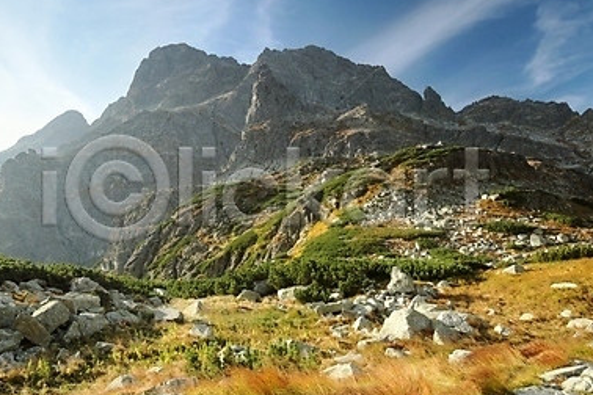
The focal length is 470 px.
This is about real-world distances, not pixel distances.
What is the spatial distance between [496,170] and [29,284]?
59913 millimetres

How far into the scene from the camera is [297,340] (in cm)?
1430

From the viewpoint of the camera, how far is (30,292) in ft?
65.8

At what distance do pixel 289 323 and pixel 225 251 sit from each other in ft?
161

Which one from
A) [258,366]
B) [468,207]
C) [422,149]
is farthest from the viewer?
[422,149]

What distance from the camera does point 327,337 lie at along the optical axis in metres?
15.5

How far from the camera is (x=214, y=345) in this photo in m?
13.6

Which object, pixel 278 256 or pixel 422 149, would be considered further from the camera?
pixel 422 149

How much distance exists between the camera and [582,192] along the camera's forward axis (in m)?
80.9

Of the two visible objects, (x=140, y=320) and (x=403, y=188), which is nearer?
(x=140, y=320)

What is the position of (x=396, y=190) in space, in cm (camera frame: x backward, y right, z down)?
(-5207, 1077, -74)

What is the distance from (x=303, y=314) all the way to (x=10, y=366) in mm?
10759

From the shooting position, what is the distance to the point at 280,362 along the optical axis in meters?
11.2

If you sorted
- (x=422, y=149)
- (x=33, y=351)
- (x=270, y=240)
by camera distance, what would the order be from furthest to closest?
(x=422, y=149), (x=270, y=240), (x=33, y=351)

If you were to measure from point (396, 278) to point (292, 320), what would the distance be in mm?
7342

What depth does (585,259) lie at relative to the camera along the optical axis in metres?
26.7

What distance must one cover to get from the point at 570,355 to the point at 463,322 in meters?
4.85

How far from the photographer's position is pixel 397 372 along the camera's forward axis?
796 cm

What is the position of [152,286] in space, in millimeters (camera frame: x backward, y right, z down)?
(-31836, -10000, 6173)

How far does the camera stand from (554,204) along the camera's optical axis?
50.0 m

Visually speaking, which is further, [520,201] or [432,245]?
[520,201]

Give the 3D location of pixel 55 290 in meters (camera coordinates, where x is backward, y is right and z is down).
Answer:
(-21.91, -11.69, 4.54)

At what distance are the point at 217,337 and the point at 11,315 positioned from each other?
6927 millimetres
